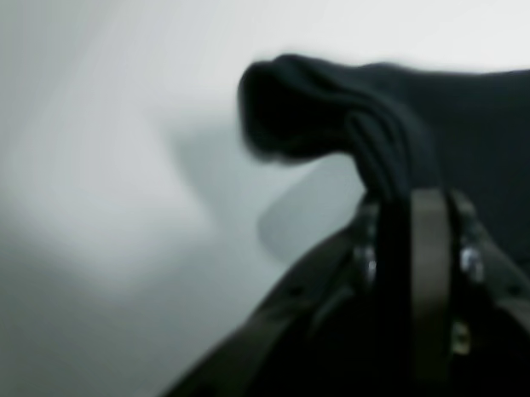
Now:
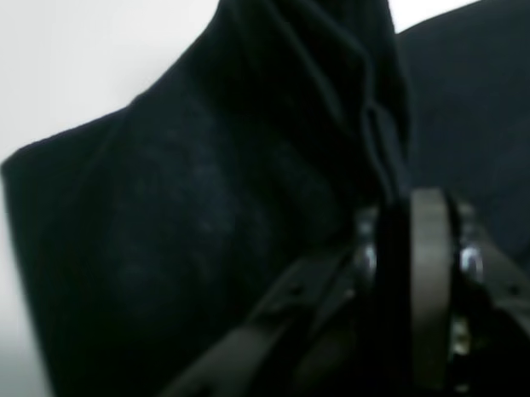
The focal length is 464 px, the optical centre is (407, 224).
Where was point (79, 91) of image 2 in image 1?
out of view
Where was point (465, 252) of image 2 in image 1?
on the gripper
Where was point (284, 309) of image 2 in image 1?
on the gripper
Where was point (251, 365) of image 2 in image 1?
on the gripper
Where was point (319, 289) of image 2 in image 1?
on the gripper
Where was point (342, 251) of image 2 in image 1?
on the gripper
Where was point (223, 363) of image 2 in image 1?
on the gripper
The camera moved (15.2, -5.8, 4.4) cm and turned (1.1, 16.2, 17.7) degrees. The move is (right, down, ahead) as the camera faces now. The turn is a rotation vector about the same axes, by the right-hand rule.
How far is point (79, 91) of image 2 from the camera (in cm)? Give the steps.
In image 1: out of view, so can't triangulate
Depth ≈ 18.9 cm
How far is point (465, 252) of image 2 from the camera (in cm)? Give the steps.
In image 1: it moves with the camera, so can't triangulate
Depth ≈ 9.4 cm
